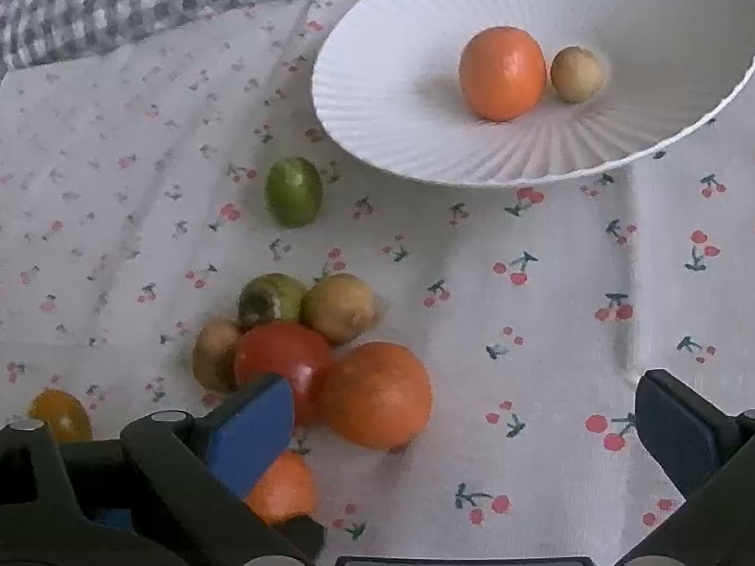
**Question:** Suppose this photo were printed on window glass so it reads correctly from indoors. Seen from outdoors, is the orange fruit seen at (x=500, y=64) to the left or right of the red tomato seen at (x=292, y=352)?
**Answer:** Left.

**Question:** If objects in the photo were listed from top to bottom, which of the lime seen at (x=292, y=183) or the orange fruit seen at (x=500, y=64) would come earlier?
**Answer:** The orange fruit.

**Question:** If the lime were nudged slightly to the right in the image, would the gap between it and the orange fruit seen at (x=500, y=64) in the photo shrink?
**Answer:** Yes.

